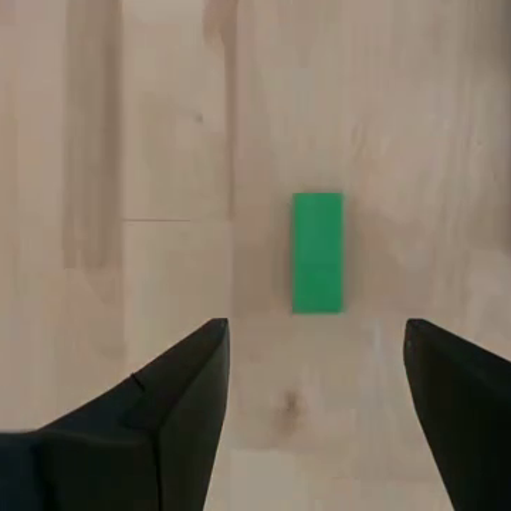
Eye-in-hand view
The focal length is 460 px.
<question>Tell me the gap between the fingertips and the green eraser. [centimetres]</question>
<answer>8.1cm</answer>
